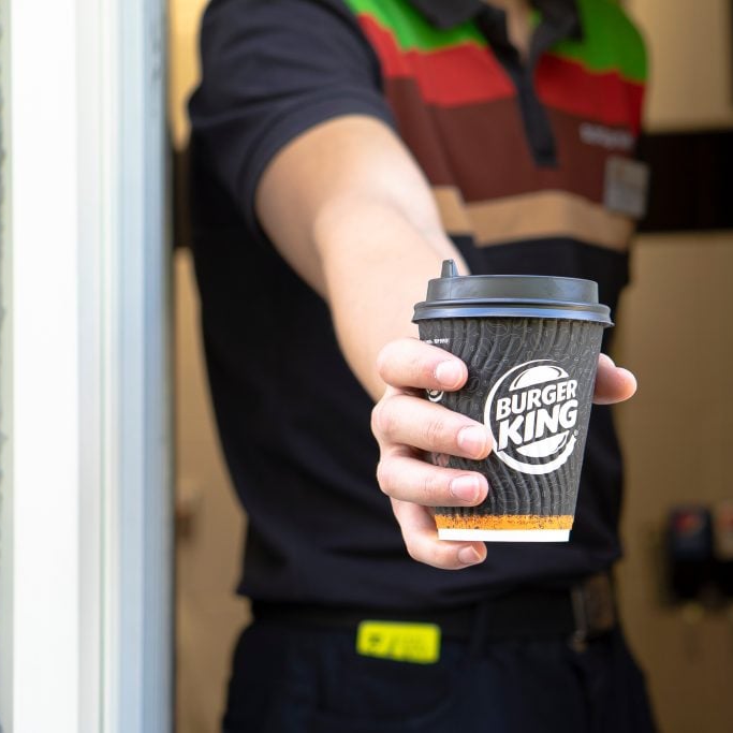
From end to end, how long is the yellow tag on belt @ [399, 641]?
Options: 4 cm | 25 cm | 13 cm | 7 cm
7 cm
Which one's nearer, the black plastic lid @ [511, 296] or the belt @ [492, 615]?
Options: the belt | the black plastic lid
the black plastic lid
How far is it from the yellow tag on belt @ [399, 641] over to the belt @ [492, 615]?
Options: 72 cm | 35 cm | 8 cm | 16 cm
8 cm
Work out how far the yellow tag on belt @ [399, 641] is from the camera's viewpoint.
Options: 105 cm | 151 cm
151 cm
